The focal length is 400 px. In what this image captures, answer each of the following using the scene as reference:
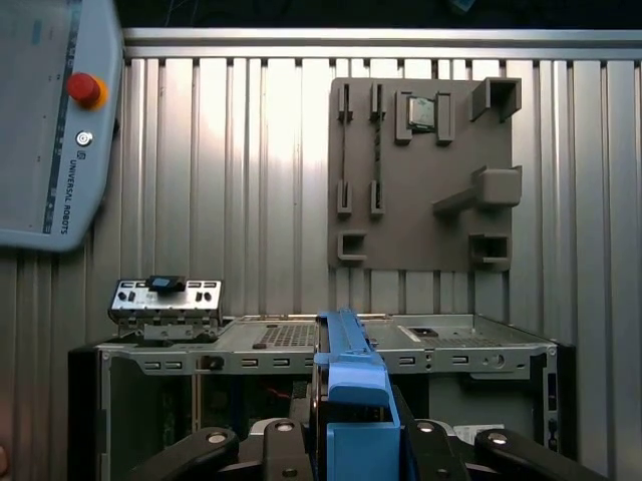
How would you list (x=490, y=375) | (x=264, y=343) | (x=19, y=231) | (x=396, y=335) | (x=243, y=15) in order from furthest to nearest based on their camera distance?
(x=243, y=15), (x=19, y=231), (x=396, y=335), (x=264, y=343), (x=490, y=375)

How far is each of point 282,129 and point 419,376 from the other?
0.997 feet

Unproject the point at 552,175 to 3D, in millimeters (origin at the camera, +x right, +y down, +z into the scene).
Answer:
(268, -81, 456)

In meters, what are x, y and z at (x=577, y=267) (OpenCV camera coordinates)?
(0.295, 0.024, 0.452)

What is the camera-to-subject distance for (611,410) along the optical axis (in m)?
0.447

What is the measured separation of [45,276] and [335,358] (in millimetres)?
446

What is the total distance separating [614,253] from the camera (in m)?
0.452

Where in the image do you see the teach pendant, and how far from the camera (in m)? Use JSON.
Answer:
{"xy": [30, 131], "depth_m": 0.425}

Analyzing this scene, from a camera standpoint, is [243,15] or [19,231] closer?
[19,231]

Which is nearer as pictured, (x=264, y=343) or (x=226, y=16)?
(x=264, y=343)

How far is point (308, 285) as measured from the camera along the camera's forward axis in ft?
1.480

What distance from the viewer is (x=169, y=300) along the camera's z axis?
320 millimetres

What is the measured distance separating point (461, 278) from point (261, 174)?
25.8 cm

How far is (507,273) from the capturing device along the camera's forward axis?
45.5cm

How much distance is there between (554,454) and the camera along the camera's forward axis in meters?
0.100

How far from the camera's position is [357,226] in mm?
445

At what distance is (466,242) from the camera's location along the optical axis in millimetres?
446

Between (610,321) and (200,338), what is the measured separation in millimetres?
450
